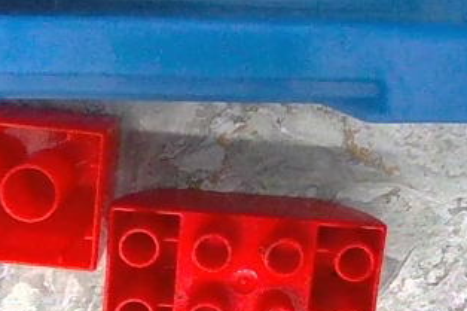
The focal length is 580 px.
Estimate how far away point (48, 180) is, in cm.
13.0
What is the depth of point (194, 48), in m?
0.091
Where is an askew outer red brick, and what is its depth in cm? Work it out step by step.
Pixel: (249, 270)
Opposite edges: (108, 260), (378, 278)
Apparent span = sqrt((378 - 108)^2 + (278 - 260)^2) = 271 px
Real span: about 6.2 cm
Distance = focal length * real span / apparent span = 580 * 6.2 / 271 = 13.3 cm
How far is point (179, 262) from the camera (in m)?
0.126
